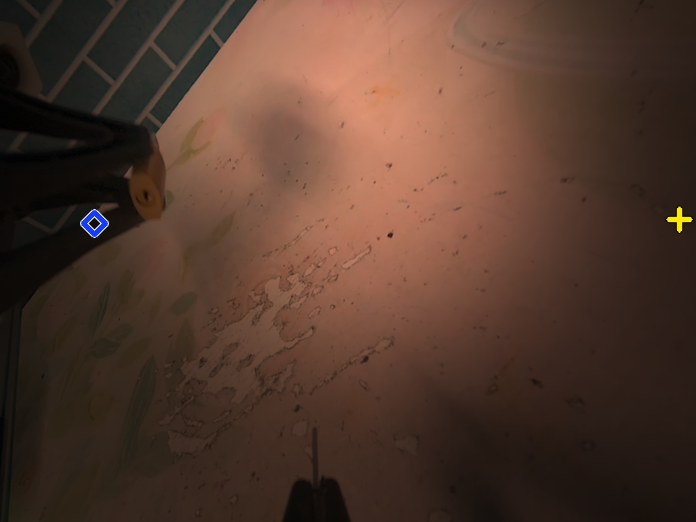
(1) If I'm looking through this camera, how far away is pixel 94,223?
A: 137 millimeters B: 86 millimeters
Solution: A
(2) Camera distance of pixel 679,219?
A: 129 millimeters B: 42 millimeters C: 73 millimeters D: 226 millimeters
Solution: A
